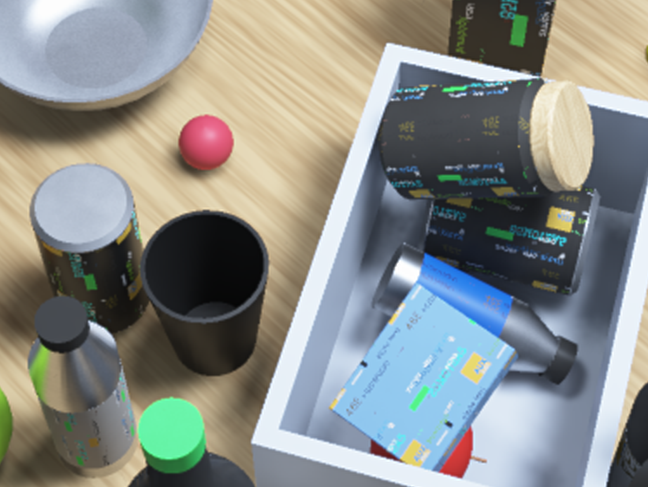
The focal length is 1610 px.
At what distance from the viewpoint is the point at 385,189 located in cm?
116.0

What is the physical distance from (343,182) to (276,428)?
0.173 meters

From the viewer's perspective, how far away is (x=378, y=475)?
3.036 ft

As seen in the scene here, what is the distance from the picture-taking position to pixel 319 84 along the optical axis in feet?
3.973

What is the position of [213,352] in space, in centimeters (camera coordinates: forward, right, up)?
(104.7, -7.1, -7.0)

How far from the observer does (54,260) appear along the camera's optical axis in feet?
3.352

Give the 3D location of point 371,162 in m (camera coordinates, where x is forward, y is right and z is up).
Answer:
(1.056, 0.031, 0.053)

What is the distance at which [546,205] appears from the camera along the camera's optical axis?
1065 millimetres

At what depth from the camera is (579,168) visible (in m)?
1.002

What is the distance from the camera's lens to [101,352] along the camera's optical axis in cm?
94.9

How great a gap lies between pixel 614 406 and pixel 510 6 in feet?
1.078

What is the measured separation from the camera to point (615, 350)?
0.964 metres
